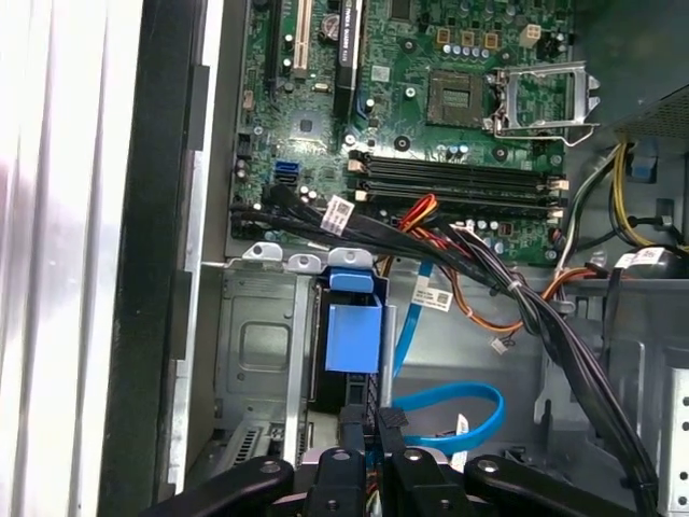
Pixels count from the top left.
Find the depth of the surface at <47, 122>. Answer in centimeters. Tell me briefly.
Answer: I'd estimate 31.8 cm.
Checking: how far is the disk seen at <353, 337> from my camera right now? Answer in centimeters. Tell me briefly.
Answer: I'd say 16.9 cm.
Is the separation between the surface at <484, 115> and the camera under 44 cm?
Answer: Yes.
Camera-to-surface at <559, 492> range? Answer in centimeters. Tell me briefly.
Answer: Close to 9.7 cm.
